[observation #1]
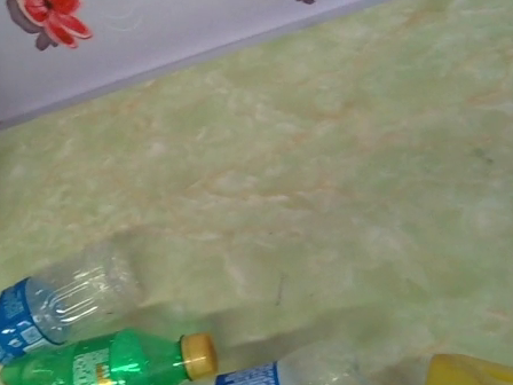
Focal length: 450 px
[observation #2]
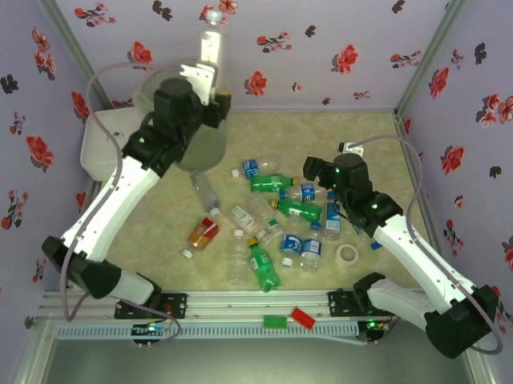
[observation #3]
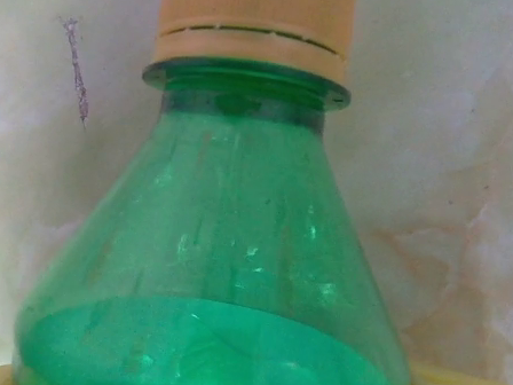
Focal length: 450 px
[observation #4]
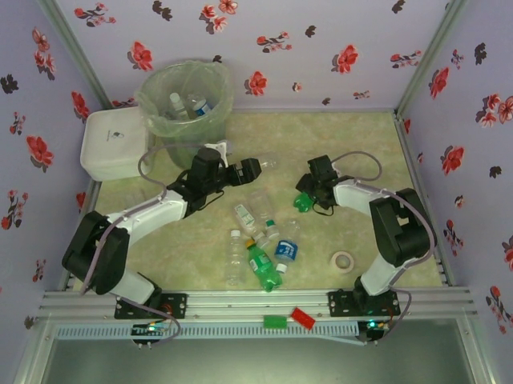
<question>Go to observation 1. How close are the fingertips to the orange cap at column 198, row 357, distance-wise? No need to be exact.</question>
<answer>Close to 213 mm.</answer>
